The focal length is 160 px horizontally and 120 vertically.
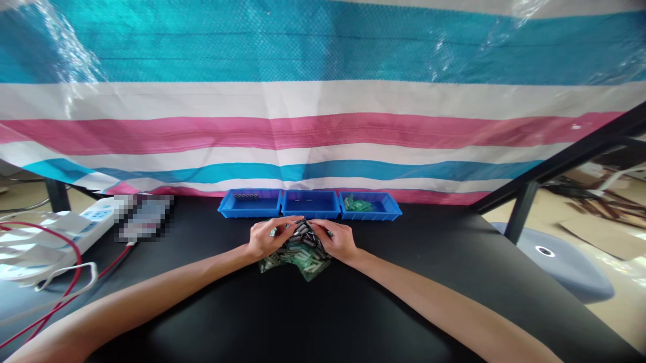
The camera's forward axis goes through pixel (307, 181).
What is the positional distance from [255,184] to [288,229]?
223mm

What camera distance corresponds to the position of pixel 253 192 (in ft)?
1.49

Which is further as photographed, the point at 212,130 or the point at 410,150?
the point at 410,150

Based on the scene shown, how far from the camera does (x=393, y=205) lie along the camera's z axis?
16.54 inches

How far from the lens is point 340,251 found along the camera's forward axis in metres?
0.29

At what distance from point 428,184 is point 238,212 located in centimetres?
52.1

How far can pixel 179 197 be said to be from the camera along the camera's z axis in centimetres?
48.9

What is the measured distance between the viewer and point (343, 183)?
0.45 meters

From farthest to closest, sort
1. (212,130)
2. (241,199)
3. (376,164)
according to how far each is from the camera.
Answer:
(241,199) > (376,164) > (212,130)

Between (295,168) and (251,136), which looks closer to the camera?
(251,136)

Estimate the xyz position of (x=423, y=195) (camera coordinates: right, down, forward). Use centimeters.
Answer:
(35.1, 5.7, 47.6)

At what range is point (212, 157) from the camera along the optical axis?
0.31m

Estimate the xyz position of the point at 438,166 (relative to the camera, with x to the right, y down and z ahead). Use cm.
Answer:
(31.0, -4.5, 37.3)

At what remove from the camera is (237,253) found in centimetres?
30.4

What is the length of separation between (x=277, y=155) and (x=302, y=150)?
5.1 centimetres

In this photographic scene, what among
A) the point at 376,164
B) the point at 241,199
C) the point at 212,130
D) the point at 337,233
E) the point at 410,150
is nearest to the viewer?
the point at 212,130

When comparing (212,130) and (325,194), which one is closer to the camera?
(212,130)

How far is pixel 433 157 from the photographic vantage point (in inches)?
13.29

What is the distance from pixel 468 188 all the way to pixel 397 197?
0.18m

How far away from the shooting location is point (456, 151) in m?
0.33

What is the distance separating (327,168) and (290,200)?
0.604ft

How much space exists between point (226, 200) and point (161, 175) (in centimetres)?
15.2

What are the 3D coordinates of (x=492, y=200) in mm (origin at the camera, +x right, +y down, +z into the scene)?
(534, 74, 454)
